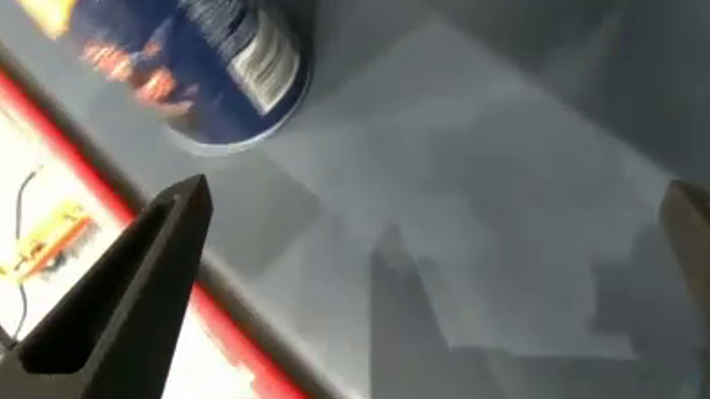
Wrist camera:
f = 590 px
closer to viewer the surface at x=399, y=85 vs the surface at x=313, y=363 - The surface at x=313, y=363
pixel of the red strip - x=79, y=164
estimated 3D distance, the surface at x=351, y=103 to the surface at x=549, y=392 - 13.8 centimeters
